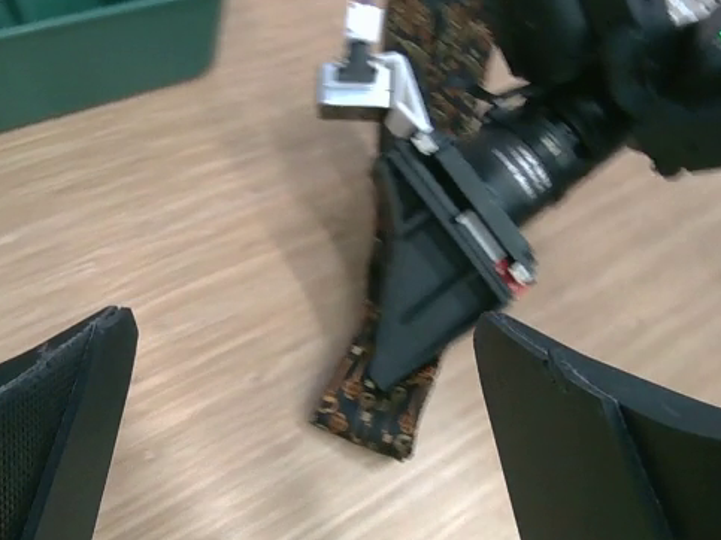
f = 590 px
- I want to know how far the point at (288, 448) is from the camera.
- 12.2 inches or so.
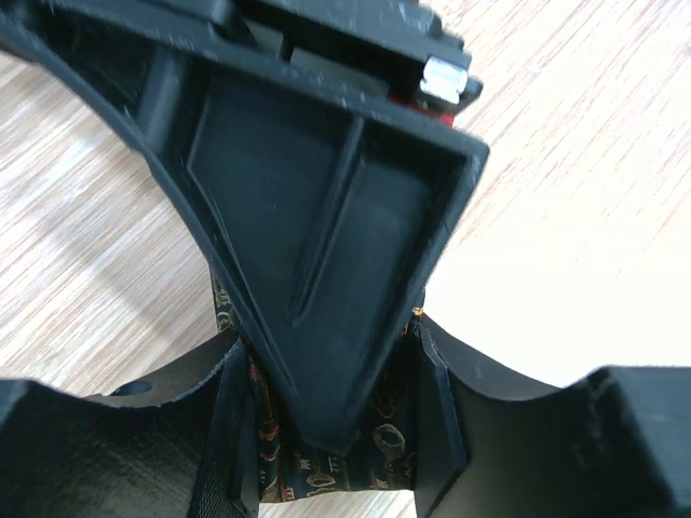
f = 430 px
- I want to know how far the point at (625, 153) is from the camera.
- 8.0 inches or so.
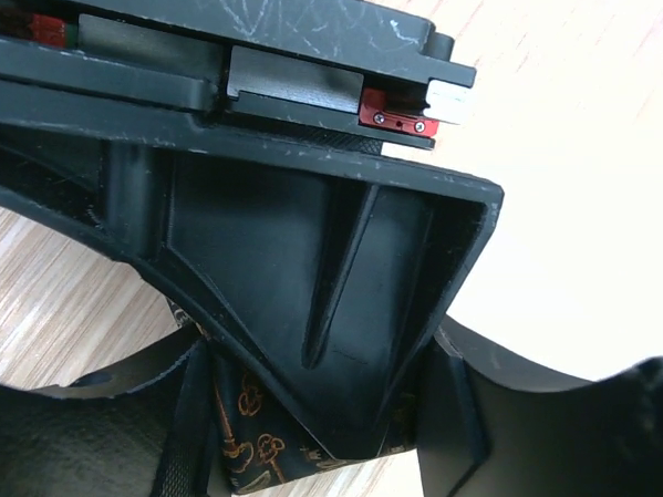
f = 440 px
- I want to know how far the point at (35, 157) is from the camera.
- 2.8 inches or so.
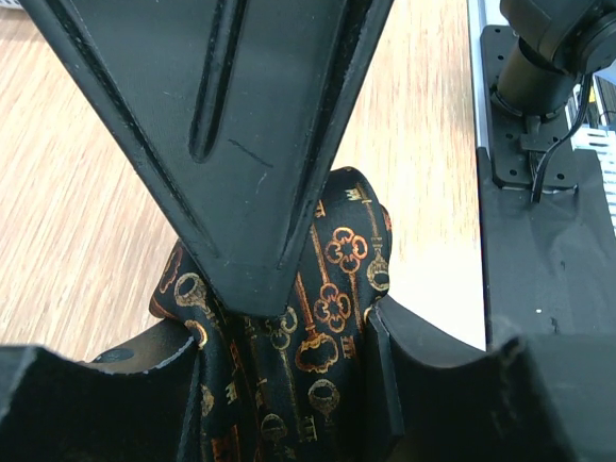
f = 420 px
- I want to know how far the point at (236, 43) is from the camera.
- 2.8 inches or so.
